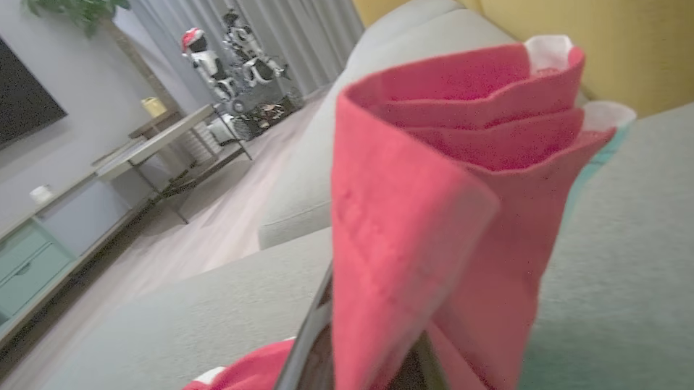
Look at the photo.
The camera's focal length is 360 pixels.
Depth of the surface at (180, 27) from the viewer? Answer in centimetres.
approx. 366.1 centimetres
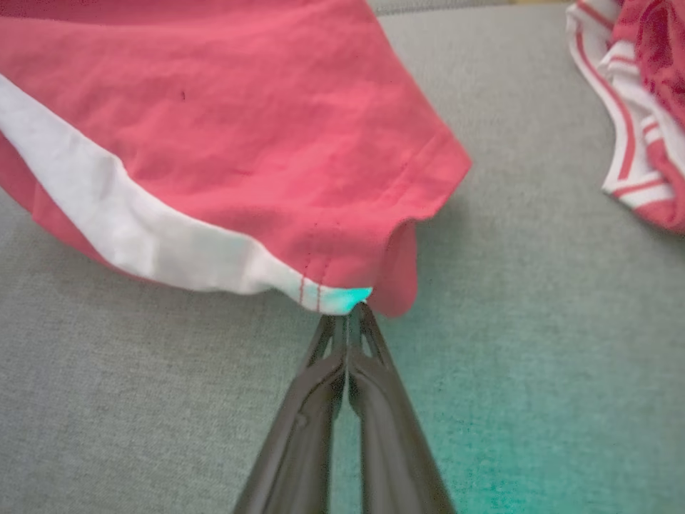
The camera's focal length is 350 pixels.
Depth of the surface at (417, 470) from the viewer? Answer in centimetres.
approx. 5.5 centimetres
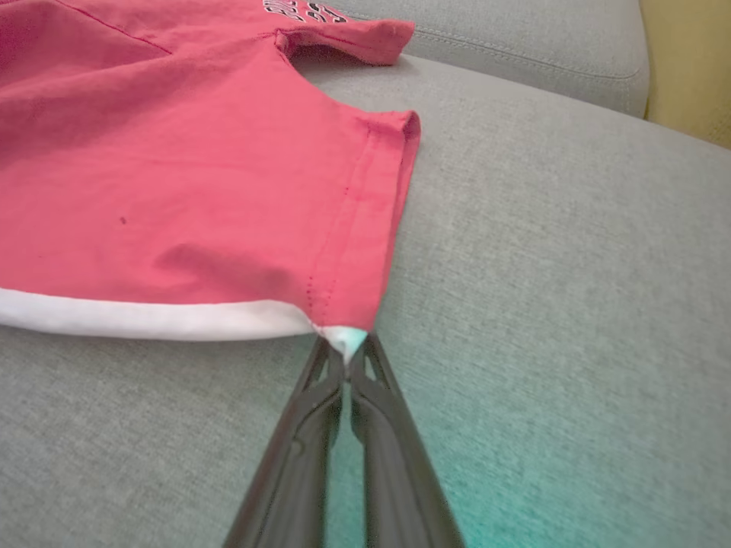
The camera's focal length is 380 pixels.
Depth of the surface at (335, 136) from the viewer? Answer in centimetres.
approx. 16.6 centimetres
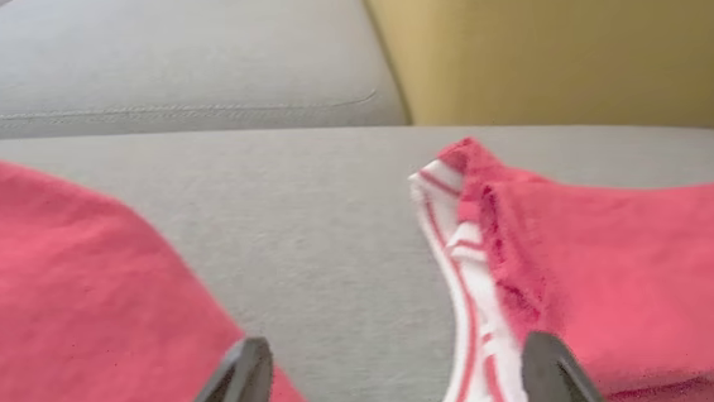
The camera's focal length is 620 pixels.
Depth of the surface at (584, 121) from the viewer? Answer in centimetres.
approx. 58.2 centimetres
